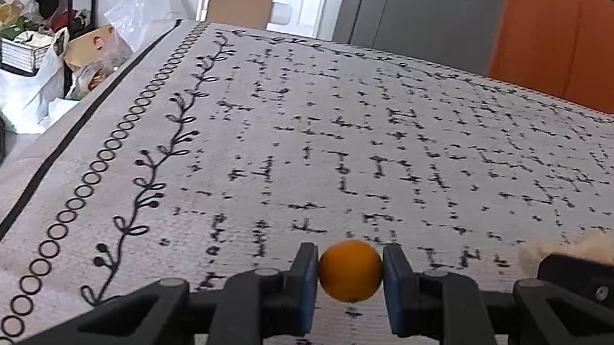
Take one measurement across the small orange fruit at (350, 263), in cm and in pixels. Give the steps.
Actual span ≈ 2.0 cm
Edge pixels: (350, 239), (350, 302)
Apparent span = 302 - 239 = 63 px
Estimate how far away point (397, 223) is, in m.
0.233
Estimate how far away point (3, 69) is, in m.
1.127
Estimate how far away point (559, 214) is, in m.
0.284
